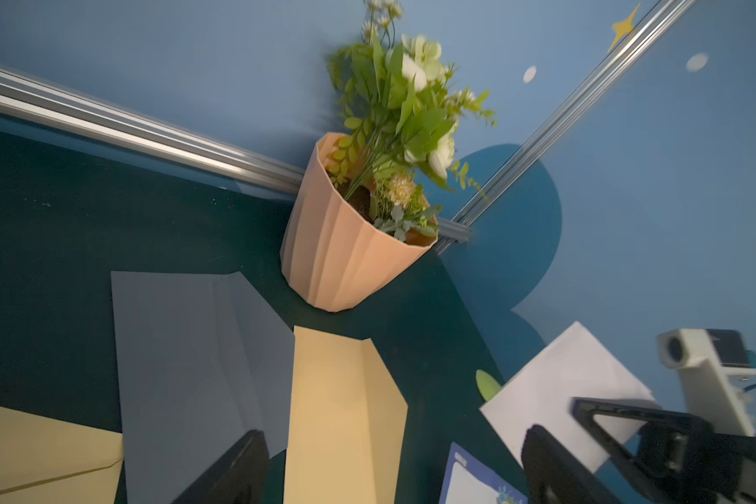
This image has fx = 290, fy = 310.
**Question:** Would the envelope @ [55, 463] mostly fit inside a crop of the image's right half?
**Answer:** No

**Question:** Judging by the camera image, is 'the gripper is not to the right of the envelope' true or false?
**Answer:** False

